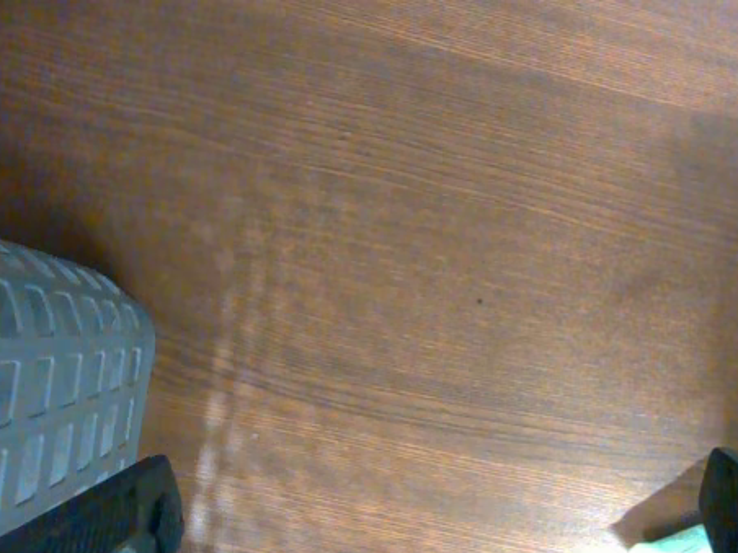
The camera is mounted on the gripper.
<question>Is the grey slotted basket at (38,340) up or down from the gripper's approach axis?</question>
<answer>Down.</answer>
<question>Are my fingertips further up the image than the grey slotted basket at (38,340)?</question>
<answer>No.</answer>
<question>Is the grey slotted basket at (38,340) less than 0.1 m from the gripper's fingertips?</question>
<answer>No.</answer>
